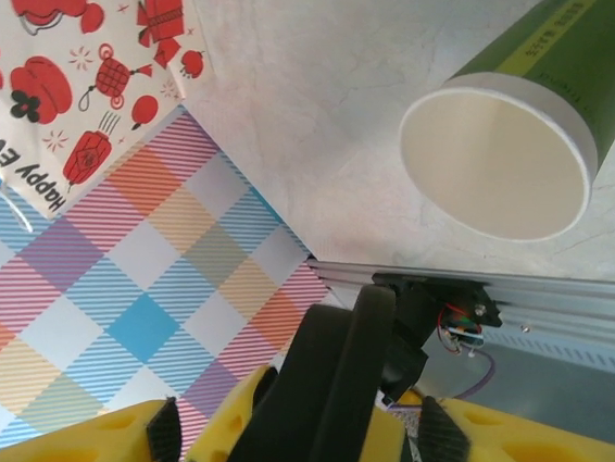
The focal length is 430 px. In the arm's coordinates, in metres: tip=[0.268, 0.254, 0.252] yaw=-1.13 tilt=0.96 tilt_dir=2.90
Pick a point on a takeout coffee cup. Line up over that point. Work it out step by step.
Takeout coffee cup: pixel (498, 159)
Spot straight below the gripper: (298, 419)
Gap right in the image ≈ -0.009 m, after correcting for the viewing angle (in raw pixels, the point is right of the landing spot)
Gap up in the image ≈ -0.066 m, after correcting for the viewing angle (in raw pixels, the point is above the landing spot)
Image right, in the arm's axes = (cos(yaw), sin(yaw)) = (cos(-1.13), sin(-1.13)) = (0.427, -0.904)
Image up, in the arm's axes = (-sin(yaw), cos(yaw)) = (0.904, 0.427)
Move = gap right × image right + gap up × image up = -0.009 × (0.427, -0.904) + (-0.066) × (0.904, 0.427) = (-0.064, -0.020) m
Target = tip + move = (0.268, 0.254) + (-0.064, -0.020) = (0.204, 0.234) m
Distance to move = √((-0.064)² + (-0.020)²) = 0.067 m
Lined up already (within 0.02 m)? 0.067 ≥ 0.02, so no
